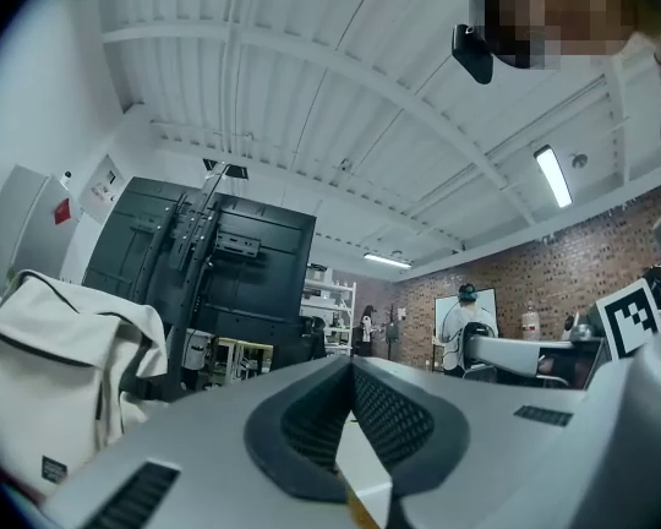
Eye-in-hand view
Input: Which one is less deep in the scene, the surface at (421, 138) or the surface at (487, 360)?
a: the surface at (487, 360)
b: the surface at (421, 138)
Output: a
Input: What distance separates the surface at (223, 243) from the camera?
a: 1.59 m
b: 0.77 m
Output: b
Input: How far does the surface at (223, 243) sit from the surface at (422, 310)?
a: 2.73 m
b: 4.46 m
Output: b
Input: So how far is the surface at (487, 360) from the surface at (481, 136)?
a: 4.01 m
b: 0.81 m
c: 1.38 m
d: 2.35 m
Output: d
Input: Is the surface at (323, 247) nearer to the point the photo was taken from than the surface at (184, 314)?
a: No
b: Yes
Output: a
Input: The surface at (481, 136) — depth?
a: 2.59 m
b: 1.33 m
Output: b
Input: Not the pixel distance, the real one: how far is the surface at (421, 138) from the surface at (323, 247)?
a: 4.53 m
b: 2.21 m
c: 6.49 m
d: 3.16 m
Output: d
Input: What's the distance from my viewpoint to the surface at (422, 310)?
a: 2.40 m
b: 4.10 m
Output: b
